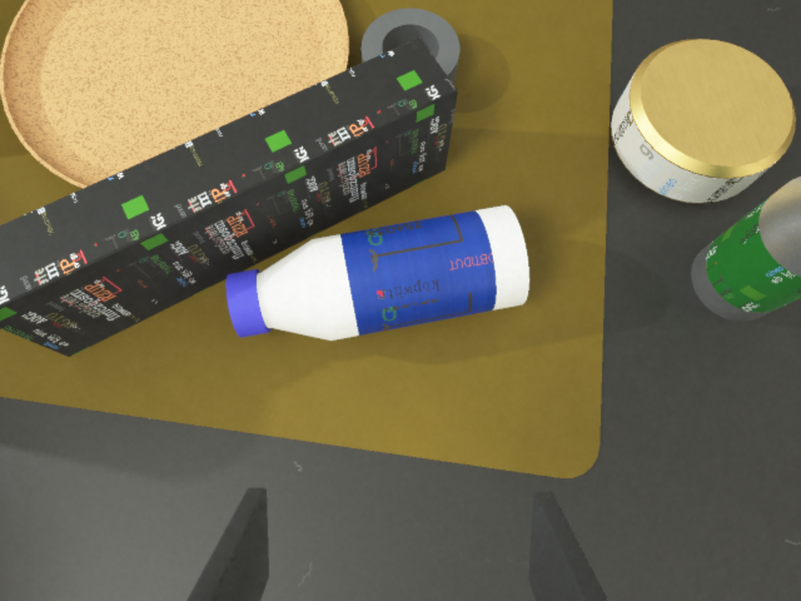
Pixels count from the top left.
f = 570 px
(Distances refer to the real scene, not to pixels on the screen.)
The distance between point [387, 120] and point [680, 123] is 152 mm.
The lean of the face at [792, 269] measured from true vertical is 1°.
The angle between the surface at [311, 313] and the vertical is 40°.
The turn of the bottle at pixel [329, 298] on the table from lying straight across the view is 11°.
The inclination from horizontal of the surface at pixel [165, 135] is 0°.
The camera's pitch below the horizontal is 72°.
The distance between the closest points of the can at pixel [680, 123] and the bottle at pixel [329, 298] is 84 mm.
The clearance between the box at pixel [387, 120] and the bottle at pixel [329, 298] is 11 mm.
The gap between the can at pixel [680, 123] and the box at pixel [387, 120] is 95 mm.
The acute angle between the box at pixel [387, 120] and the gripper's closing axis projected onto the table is 30°.
